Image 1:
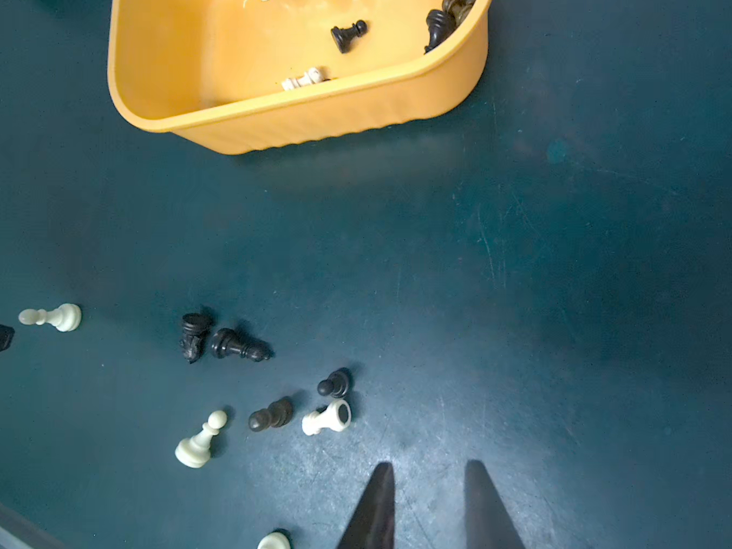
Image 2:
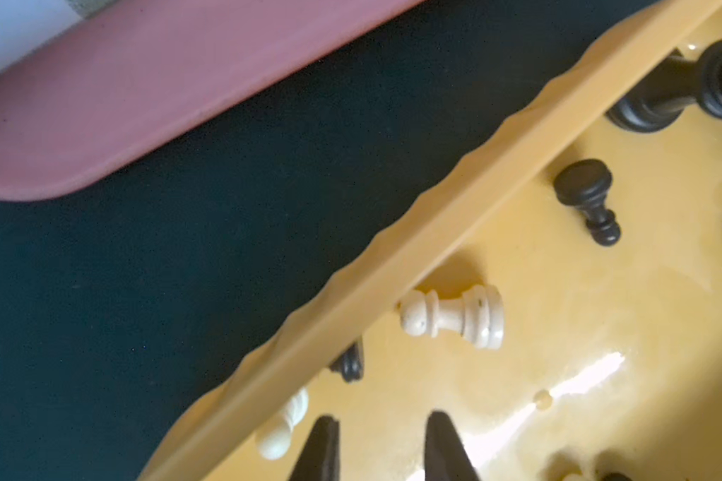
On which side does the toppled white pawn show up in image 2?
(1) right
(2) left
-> 1
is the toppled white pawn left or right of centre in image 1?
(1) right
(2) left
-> 2
